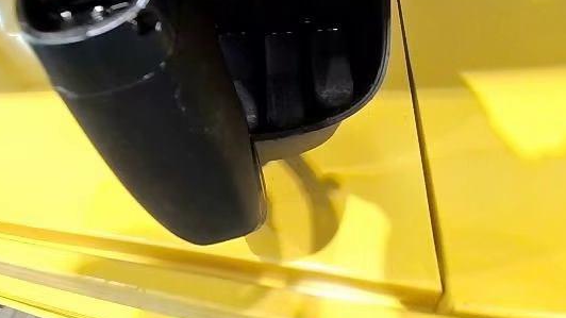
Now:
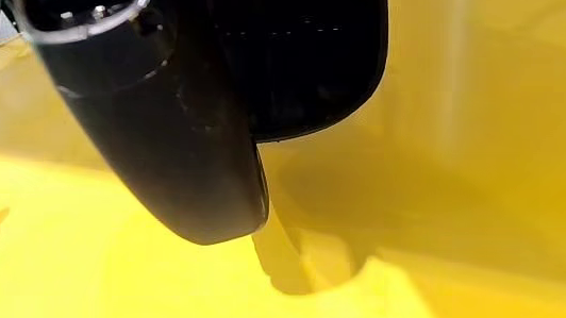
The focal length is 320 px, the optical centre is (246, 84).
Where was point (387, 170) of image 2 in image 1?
hidden
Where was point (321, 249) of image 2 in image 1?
hidden
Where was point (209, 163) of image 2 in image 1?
on the gripper
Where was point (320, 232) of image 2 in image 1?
hidden
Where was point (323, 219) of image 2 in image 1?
hidden
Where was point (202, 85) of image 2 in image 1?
on the gripper
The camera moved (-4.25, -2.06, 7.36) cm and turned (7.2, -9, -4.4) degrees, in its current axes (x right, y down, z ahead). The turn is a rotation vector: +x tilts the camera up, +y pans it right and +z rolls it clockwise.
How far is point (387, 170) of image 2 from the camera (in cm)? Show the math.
Match in image 1: hidden, so can't triangulate
Depth by eye ≈ 13.4 cm
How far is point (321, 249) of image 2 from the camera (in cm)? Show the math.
Match in image 1: hidden, so can't triangulate
Depth by eye ≈ 11.5 cm
